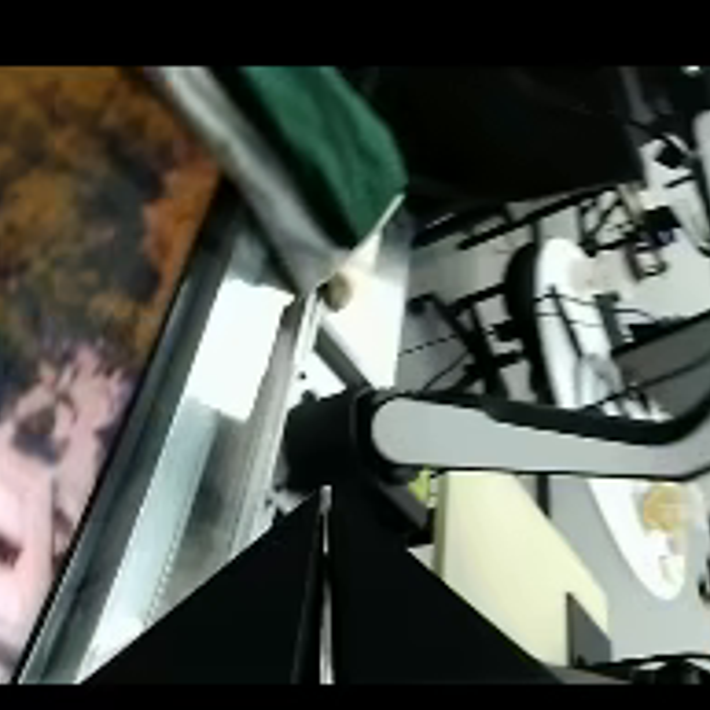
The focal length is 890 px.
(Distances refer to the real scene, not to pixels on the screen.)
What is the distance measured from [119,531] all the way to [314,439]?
0.193 m

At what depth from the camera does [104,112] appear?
70.3 centimetres

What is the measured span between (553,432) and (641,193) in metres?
2.233

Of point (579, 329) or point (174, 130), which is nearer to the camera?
point (174, 130)

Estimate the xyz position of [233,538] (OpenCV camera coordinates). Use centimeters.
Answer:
(-9.4, 14.2, 67.6)

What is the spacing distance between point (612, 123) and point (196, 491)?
1151 mm

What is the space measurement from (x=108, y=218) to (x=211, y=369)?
0.145 m

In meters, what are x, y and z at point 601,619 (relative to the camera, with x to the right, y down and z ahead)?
(0.343, 0.370, 1.231)

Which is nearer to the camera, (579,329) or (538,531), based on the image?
(538,531)

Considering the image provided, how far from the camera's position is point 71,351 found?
0.599 meters

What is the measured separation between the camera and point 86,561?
0.565 meters

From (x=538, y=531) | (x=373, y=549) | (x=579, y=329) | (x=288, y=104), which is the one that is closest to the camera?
(x=373, y=549)

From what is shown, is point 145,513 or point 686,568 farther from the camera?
point 686,568

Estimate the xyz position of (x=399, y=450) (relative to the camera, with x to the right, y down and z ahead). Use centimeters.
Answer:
(3.5, 7.6, 70.5)

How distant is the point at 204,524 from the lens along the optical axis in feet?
2.150

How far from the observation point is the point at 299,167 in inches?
32.76

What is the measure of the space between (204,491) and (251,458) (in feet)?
0.229

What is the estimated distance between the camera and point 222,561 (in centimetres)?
66.2

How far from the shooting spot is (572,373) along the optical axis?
5.309ft

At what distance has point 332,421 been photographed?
2.373ft

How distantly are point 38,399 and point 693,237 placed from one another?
240.3 centimetres

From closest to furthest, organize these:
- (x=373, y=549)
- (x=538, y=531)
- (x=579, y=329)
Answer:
1. (x=373, y=549)
2. (x=538, y=531)
3. (x=579, y=329)

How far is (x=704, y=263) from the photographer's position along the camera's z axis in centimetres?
262.8
